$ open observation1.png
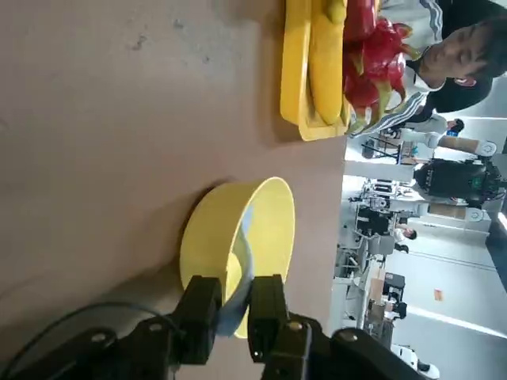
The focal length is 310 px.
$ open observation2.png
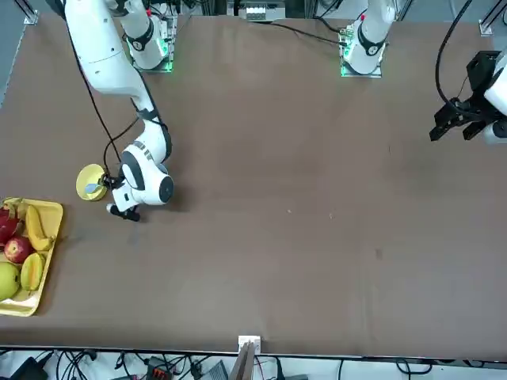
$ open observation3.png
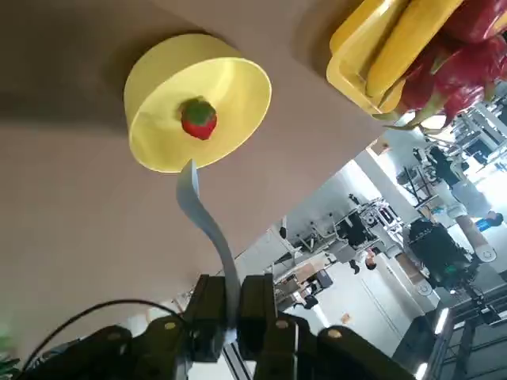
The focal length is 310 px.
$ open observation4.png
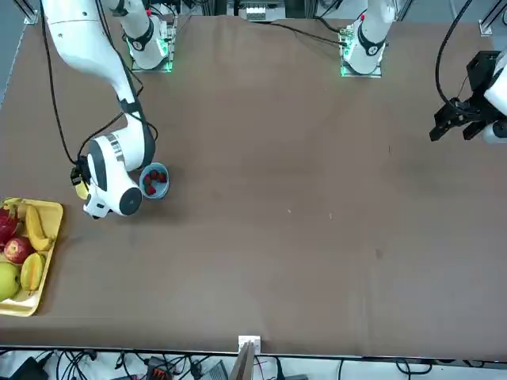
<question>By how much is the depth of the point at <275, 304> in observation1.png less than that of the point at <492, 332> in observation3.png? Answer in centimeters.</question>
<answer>515.1 centimetres</answer>
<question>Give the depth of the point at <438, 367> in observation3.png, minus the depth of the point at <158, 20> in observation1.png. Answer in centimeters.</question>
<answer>496.0 centimetres</answer>
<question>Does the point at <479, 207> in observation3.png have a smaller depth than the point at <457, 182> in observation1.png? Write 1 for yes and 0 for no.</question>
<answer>0</answer>
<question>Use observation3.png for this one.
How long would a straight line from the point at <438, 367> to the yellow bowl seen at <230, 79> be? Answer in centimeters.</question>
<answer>652.1 centimetres</answer>
